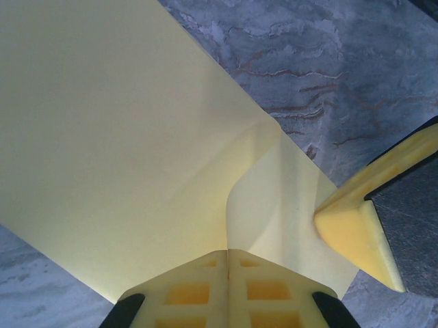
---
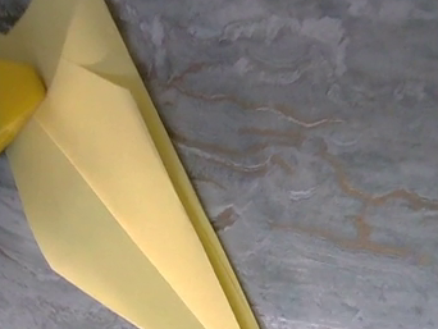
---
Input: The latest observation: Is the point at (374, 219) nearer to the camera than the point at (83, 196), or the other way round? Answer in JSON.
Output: {"value": "point at (374, 219)"}
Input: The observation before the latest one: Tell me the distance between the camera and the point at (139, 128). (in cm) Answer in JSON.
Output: {"value_cm": 10.5}
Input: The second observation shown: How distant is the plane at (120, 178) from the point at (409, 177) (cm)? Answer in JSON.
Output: {"value_cm": 10.6}
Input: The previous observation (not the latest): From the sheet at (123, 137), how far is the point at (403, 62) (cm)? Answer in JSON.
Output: {"value_cm": 15.9}
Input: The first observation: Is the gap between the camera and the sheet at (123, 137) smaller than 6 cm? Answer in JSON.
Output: {"value": false}
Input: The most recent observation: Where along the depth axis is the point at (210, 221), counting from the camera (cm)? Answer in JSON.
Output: {"value_cm": 18.0}
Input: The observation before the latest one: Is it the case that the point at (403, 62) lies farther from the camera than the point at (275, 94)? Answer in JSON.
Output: {"value": true}
